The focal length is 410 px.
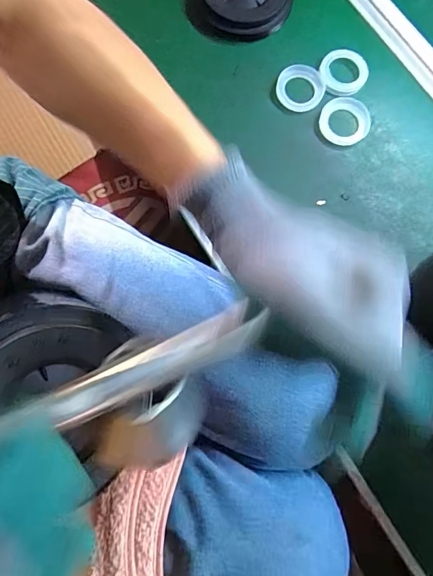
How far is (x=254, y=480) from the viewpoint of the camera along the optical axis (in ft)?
1.108

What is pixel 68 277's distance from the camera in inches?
13.69

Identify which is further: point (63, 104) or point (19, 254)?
point (19, 254)

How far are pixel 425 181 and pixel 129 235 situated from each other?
13.67 inches

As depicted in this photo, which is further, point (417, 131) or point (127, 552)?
point (417, 131)

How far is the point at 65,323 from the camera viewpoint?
25.9 centimetres

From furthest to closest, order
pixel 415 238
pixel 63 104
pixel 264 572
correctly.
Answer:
pixel 415 238, pixel 264 572, pixel 63 104

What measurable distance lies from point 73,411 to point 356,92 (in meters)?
0.469

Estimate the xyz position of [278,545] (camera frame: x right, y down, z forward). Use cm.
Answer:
(4.1, 16.8, 31.4)

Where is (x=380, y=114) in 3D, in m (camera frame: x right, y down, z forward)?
(0.200, -0.214, 0.477)

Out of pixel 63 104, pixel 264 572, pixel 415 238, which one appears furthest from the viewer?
pixel 415 238

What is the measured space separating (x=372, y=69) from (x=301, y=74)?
0.095 metres

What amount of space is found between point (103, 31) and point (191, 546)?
0.345 meters

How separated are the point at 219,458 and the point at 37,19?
1.114ft

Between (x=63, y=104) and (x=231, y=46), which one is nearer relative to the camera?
(x=63, y=104)

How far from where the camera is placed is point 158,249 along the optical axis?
1.266 ft

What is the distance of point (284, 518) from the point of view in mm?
324

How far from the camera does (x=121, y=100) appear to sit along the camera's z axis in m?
0.231

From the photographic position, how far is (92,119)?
0.834 ft

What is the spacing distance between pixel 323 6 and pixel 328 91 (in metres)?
0.135

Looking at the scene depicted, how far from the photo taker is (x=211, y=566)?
0.313m

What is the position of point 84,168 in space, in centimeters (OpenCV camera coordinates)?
(-17.7, -16.4, 52.8)

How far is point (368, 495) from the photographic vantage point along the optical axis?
0.450 m
